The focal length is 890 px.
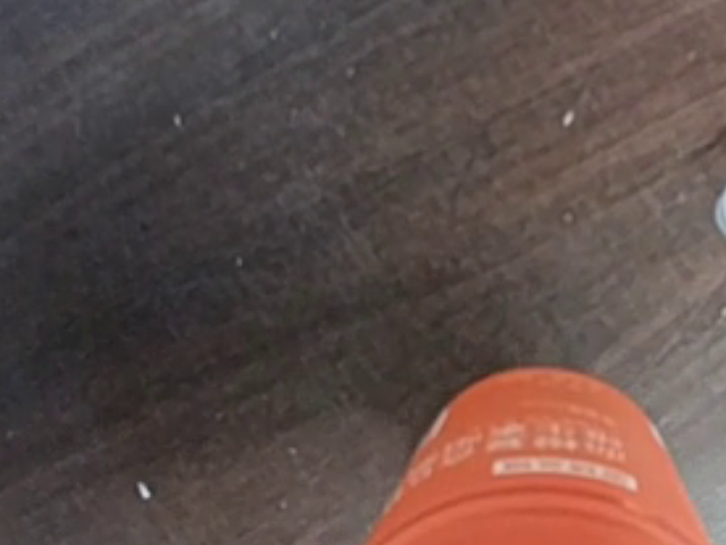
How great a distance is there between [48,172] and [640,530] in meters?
0.22

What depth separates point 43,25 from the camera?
0.26 m

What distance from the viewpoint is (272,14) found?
256 millimetres

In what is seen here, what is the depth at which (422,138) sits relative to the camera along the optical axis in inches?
9.75

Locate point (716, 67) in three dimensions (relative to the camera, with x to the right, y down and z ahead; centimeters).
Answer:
(10.4, -6.1, 24.2)

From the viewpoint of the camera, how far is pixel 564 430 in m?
0.13

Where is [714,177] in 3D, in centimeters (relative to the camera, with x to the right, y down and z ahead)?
(10.0, -2.7, 23.9)

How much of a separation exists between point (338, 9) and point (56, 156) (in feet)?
0.31

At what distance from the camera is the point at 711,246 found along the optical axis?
0.777 feet

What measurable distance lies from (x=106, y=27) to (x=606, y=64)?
15.2 cm

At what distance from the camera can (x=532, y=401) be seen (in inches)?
5.79

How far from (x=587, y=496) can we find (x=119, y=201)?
7.44 inches

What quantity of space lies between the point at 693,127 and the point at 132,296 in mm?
169

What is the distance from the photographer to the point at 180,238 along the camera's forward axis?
0.25 m

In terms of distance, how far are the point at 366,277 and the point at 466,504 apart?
0.482 feet

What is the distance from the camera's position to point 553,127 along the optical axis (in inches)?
9.62

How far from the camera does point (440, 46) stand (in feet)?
0.82

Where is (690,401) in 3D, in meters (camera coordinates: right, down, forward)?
(0.090, 0.037, 0.233)
